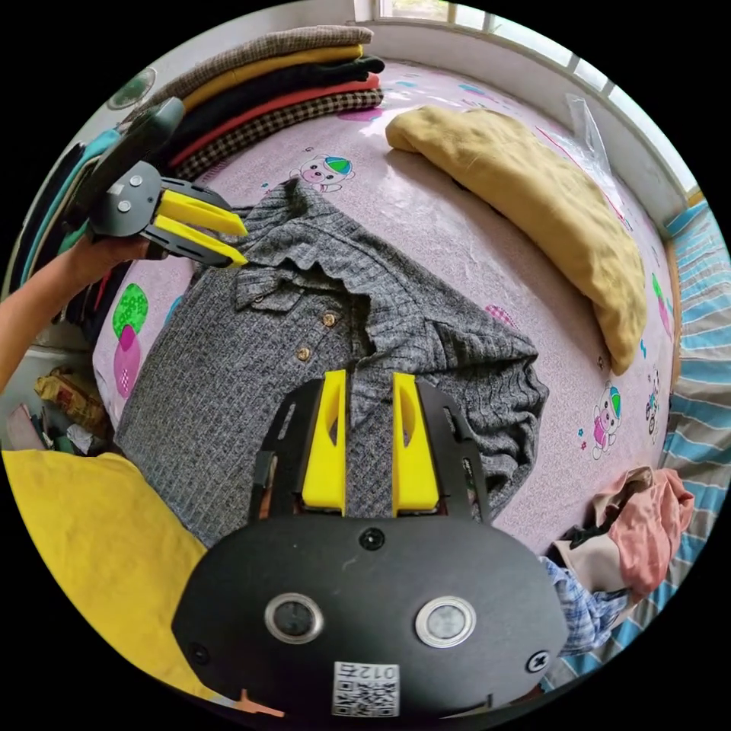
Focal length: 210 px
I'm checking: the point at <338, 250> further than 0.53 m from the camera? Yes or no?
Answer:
No.
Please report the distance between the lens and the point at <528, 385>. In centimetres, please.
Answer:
Its depth is about 21 cm.
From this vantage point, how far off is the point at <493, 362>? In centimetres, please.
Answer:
Around 21 cm.
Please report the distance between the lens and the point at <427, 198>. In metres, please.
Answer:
About 0.26 m.
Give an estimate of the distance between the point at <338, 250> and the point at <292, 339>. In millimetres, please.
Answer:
Best guess: 119 mm.
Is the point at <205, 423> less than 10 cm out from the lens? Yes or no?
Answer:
No.
